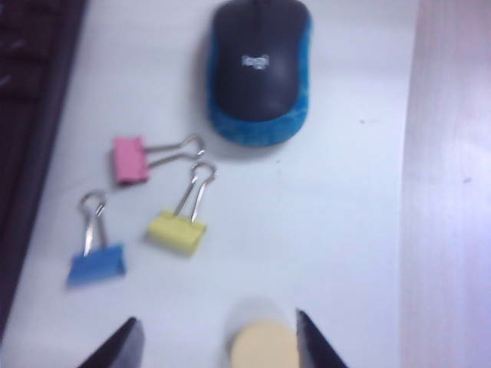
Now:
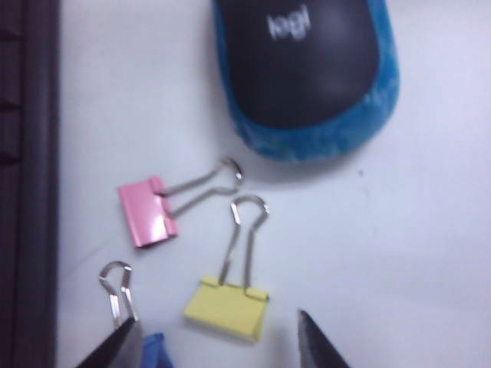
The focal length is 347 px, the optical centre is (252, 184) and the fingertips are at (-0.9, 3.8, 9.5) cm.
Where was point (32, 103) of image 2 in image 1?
[56, 62]
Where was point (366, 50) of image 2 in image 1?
[292, 88]
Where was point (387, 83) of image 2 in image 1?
[300, 109]
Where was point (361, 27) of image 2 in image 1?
[292, 75]
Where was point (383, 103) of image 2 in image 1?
[296, 119]
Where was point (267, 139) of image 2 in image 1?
[229, 124]
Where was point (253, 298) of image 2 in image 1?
[194, 228]
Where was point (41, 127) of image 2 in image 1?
[58, 81]
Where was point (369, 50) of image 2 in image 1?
[293, 89]
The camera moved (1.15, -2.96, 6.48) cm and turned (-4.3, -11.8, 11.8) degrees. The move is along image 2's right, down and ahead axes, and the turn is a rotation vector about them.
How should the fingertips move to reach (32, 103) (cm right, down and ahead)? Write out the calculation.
Same point in image 1: (56, 62)
Lens distortion: small
Without the rotation = (56, 62) rotated by (4.3, 11.8, -11.8) degrees = (117, 78)
Shift in x = 117 - 32 = 85 px
Pixels from centre = 117 - 252 = -135 px
Depth = (focal length × move right - pixels from centre × move ahead) / shift = (347 × 1.15 - (-135) × 6.48) / 85 = (399.05 - (-874.8)) / 85 = 1273.85 / 85 = 15.0 cm
Right of the camera = (x - centre x) × depth / focal length = (32 - 252) × 15.0 / 347 = -9.5 cm
Down from the camera = (y - centre y) × depth / focal length = (103 - 184) × 15.0 / 347 = -3.5 cm
Offset = (right, down, depth) - fingertips = (-9.5, -3.5, 15.0) - (-0.9, 3.8, 9.5) = (-8.6, -7.3, 5.5) cm
Would closing now pinch that exact spot? no
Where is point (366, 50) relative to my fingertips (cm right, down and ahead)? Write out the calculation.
Same point in image 1: (292, 88)
Lens distortion: small
Without the rotation = (292, 88) rotated by (4.3, 11.8, -11.8) degrees = (344, 41)
Shift in x = 344 - 366 = -22 px
Pixels from centre = 344 - 252 = 92 px
Depth = (focal length × move right - pixels from centre × move ahead) / shift = (347 × 1.15 - 92 × 6.48) / (-22) = (399.05 - 596.16) / (-22) = -197.11 / (-22) = 9.0 cm
Right of the camera = (x - centre x) × depth / focal length = (366 - 252) × 9.0 / 347 = 3.0 cm
Down from the camera = (y - centre y) × depth / focal length = (50 - 184) × 9.0 / 347 = -3.5 cm
Offset = (right, down, depth) - fingertips = (3.0, -3.5, 9.0) - (-0.9, 3.8, 9.5) = (3.9, -7.3, -0.5) cm
Would closing now pinch that exact spot? no
